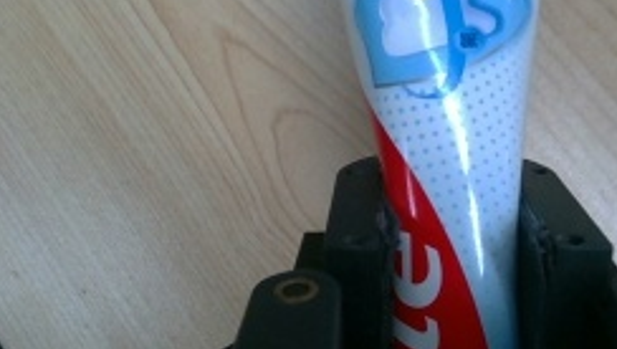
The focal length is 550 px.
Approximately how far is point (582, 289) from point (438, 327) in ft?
0.07

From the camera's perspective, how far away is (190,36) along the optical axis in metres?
0.17

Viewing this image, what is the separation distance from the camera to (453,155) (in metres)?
0.07

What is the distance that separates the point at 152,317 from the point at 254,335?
0.344 ft

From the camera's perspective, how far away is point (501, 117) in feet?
0.24

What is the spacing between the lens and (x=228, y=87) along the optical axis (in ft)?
0.54

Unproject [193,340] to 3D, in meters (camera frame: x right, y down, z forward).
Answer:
(-0.031, 0.045, 0.156)

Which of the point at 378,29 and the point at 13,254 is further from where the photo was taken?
the point at 13,254

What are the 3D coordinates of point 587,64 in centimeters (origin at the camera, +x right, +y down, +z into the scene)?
(8.0, -3.2, 14.7)

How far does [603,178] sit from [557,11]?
0.05m

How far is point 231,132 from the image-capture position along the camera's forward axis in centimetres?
16.3

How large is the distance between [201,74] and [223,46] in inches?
0.42

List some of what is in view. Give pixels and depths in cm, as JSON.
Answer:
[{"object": "tube", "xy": [433, 56], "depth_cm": 7.3}]

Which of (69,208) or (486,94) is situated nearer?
(486,94)

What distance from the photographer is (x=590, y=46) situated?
0.485 feet

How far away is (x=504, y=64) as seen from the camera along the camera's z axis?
0.242 feet

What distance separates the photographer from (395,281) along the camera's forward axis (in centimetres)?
8.1
